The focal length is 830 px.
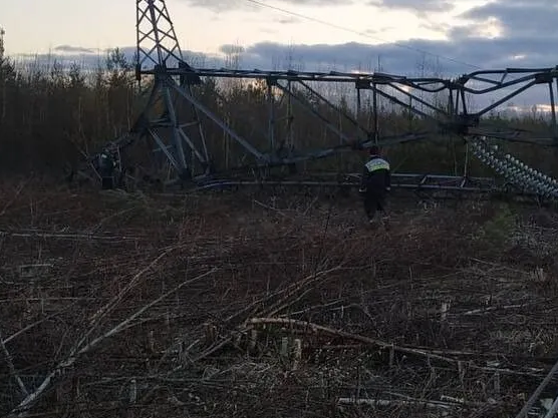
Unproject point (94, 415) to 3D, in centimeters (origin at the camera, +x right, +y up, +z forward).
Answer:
(-112, -128, 567)

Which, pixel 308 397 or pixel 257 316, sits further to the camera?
pixel 257 316

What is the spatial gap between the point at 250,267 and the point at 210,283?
0.69 metres

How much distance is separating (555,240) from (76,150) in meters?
24.2

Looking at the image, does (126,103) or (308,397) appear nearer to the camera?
(308,397)

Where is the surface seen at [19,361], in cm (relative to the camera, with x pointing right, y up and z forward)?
(-188, -111, 675)

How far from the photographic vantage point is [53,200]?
17076 millimetres

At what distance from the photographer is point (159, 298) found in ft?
25.5

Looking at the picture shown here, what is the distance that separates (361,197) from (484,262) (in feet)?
26.3

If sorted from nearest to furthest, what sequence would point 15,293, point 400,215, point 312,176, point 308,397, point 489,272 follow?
point 308,397 → point 15,293 → point 489,272 → point 400,215 → point 312,176

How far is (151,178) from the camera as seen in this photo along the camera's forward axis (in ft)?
71.0

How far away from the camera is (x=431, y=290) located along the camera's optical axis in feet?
30.8

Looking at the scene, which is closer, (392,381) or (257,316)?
(392,381)

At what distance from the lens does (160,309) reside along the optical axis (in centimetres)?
804

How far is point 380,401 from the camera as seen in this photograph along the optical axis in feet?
18.8

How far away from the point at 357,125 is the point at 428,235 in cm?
589

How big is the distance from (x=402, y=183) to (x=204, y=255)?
33.2ft

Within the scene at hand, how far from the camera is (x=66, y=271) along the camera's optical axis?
388 inches

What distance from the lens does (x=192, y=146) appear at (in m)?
21.0

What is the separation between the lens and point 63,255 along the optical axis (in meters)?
11.5

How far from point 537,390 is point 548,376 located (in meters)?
0.36

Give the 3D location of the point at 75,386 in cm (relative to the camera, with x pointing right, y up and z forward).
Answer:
(-130, -115, 595)

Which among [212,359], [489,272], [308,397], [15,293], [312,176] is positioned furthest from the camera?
[312,176]
